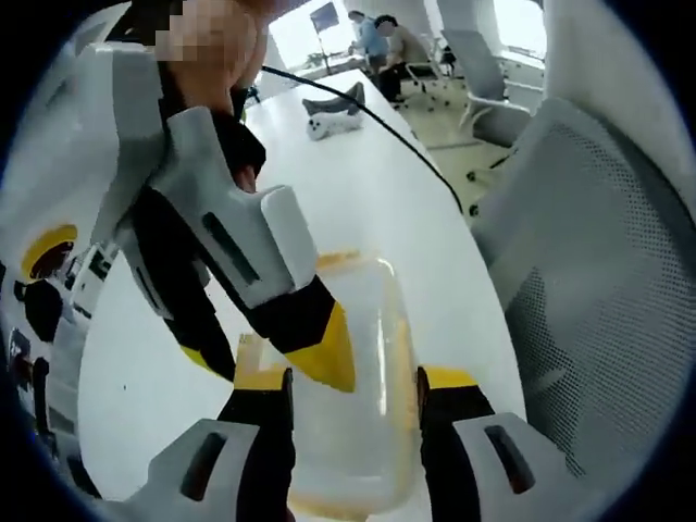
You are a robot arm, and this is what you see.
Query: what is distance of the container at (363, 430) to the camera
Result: ~15.2 centimetres
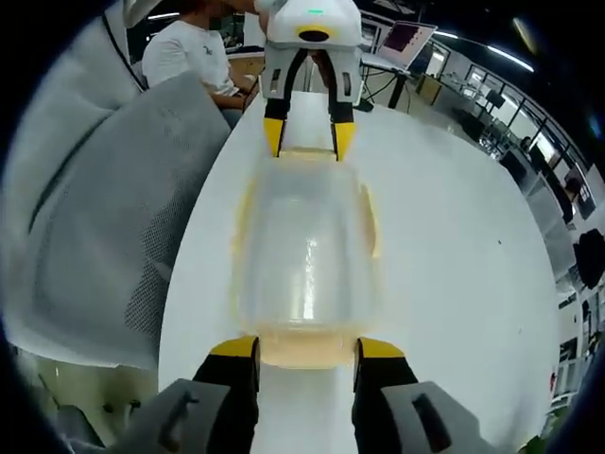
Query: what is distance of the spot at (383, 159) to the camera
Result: ~34.0 centimetres
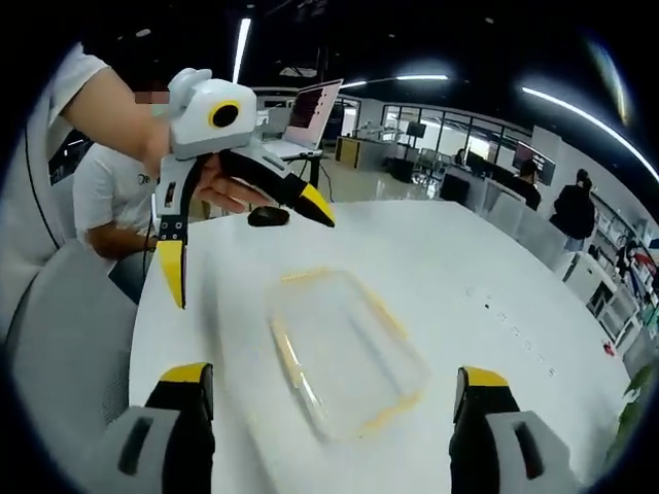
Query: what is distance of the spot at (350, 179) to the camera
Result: ~376.0 centimetres
